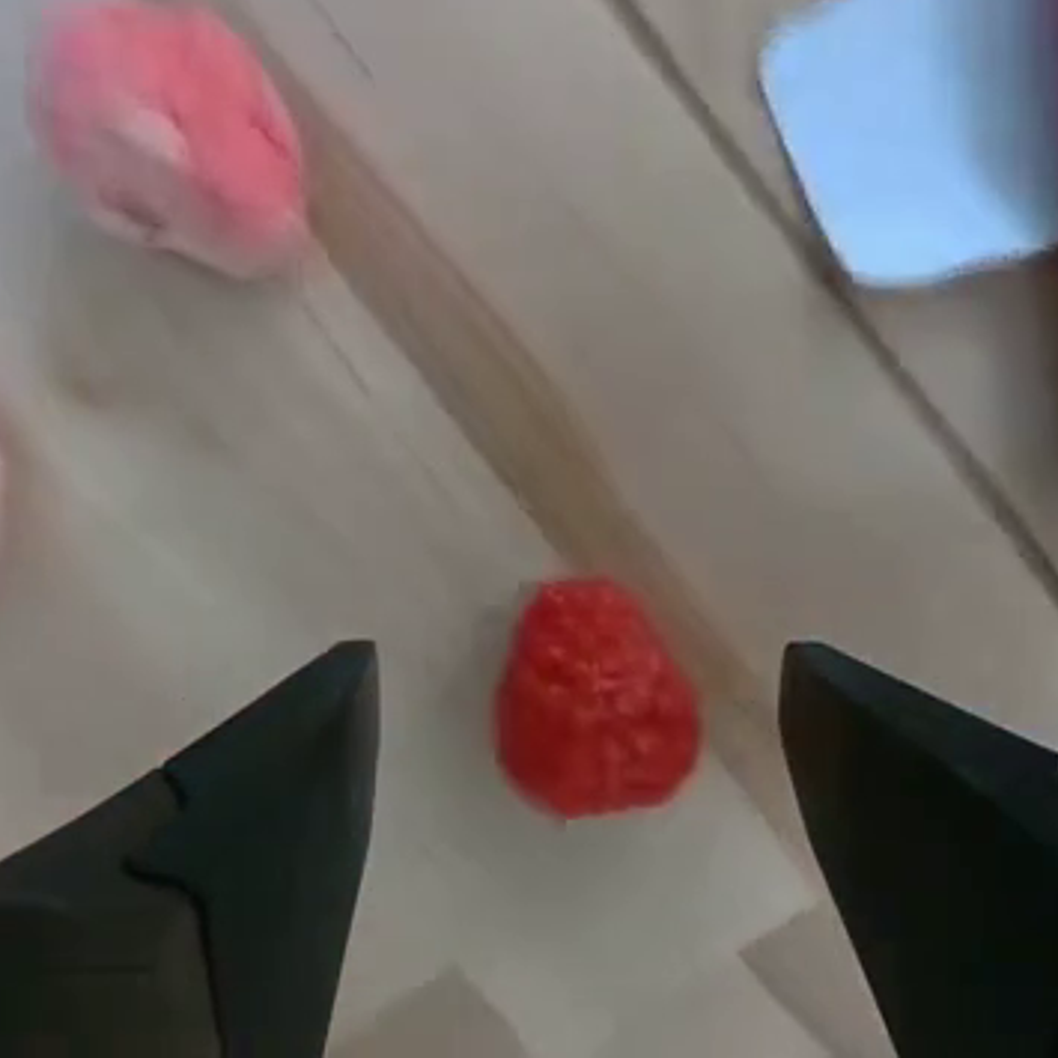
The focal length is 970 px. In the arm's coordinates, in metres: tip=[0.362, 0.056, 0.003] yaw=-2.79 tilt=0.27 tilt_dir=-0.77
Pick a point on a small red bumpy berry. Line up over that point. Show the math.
Small red bumpy berry: at (594, 713)
Where the gripper would land: (612, 682)
Gap right in the picture ≈ -0.002 m
Gap up in the picture ≈ -0.002 m
Picture right, in the arm's axes = (cos(yaw), sin(yaw)) = (cos(-2.79), sin(-2.79)) = (-0.939, -0.344)
Picture up, in the arm's axes = (-sin(yaw), cos(yaw)) = (0.344, -0.939)
Move = gap right * picture right + gap up * picture up = -0.002 * (-0.939, -0.344) + (-0.002) * (0.344, -0.939) = (0.001, 0.003) m
Goal = tip + move = (0.362, 0.056) + (0.001, 0.003) = (0.363, 0.059) m
Length of the move = sqrt(0.001^2 + 0.003^2) = 0.003 m
Lined up to begin with (within 0.02 m)? 0.003 < 0.02, so yes
